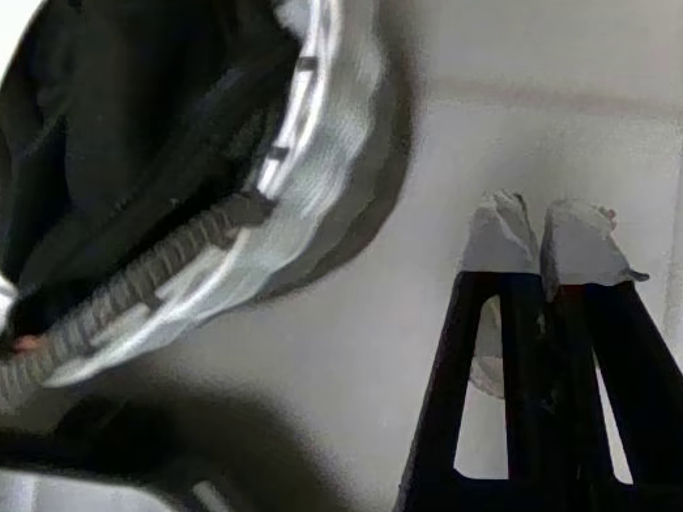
Of the surface at <624, 127> and the surface at <64, 192>, the camera is farther from the surface at <624, 127>.
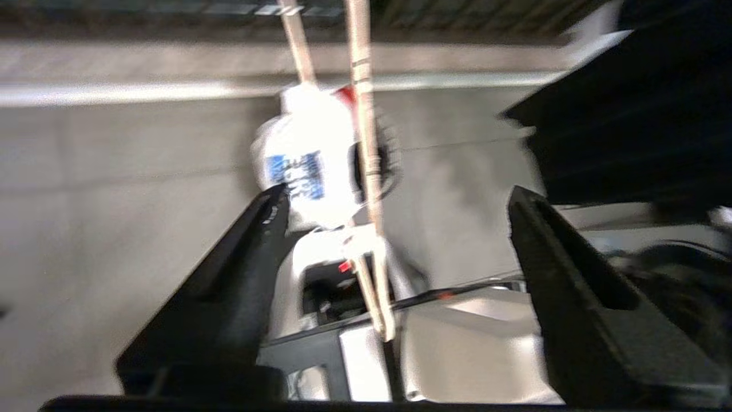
Of the surface at <686, 155> and the surface at <197, 191>, the camera is farther from the surface at <197, 191>.
